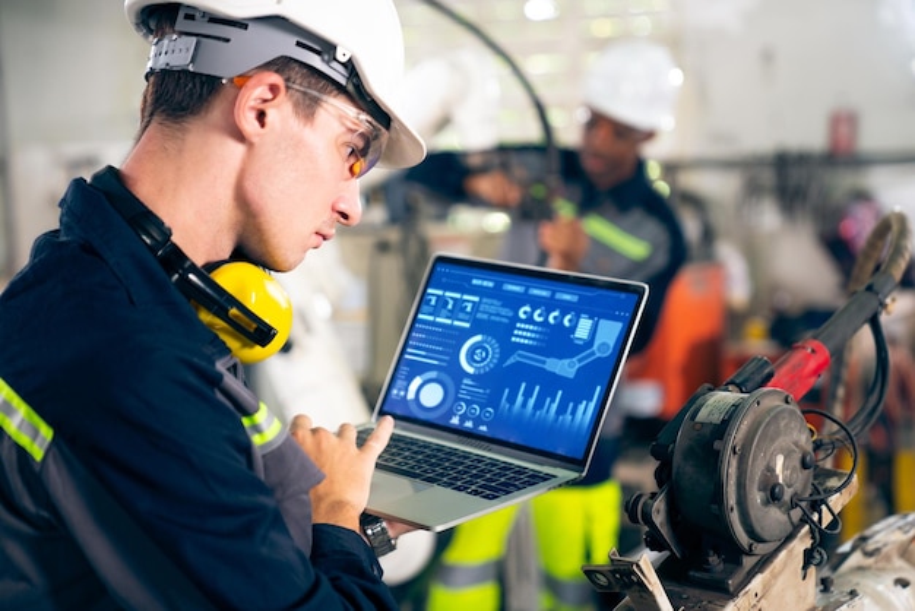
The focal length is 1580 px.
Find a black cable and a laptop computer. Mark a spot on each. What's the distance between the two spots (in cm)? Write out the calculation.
Black cable: at (876, 383), depth: about 186.6 cm
Laptop computer: at (497, 388), depth: about 185.7 cm
Difference in the image plane: about 44.6 cm
Depth difference = 186.6 - 185.7 = 0.9 cm
Total distance = sqrt(difference in the image plane^2 + depth difference^2) = sqrt(44.6^2 + 0.9^2) = 44.6 cm
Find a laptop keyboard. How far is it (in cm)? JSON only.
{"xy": [455, 468], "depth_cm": 177.6}
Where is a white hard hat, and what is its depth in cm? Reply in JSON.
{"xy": [635, 84], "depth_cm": 354.7}
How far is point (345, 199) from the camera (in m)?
1.56
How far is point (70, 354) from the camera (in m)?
1.36
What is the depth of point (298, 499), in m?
1.49
